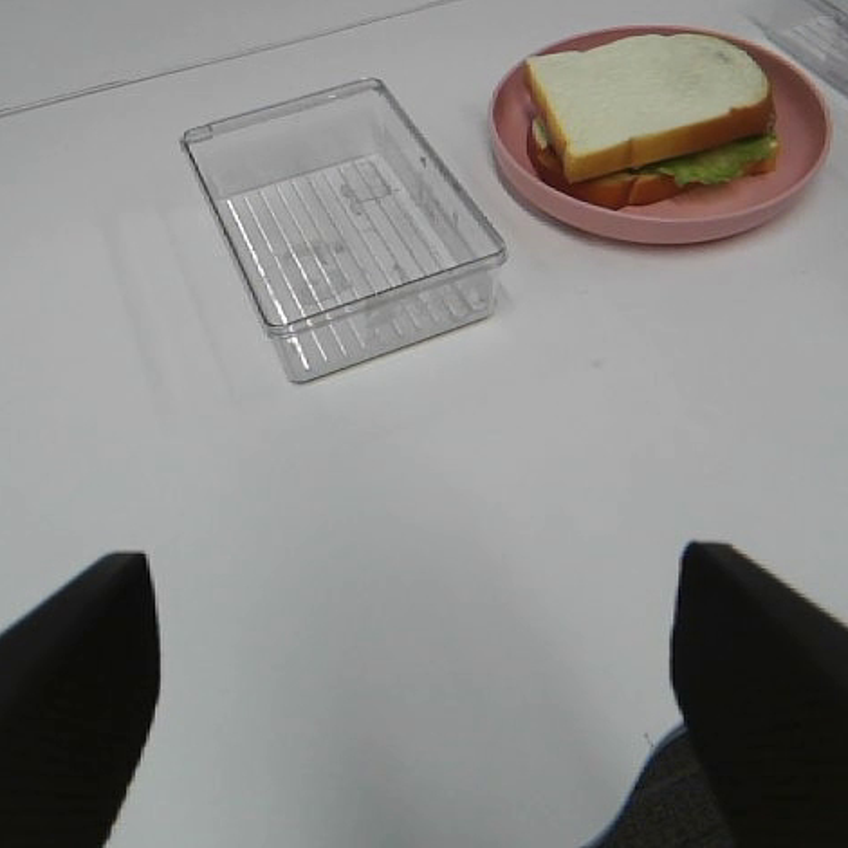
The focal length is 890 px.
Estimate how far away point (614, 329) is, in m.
0.486
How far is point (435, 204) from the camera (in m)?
0.534
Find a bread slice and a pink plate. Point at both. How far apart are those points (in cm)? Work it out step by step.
Bread slice: at (637, 100), depth ≈ 53.2 cm
Pink plate: at (706, 212), depth ≈ 53.3 cm
Difference in the image plane ≈ 7.8 cm
Depth difference = 53.3 − 53.2 = 0.1 cm
Straight-line distance = √(difference in the image plane² + depth difference²) = √(7.8² + 0.1²) = 7.8 cm
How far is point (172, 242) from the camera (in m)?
0.552
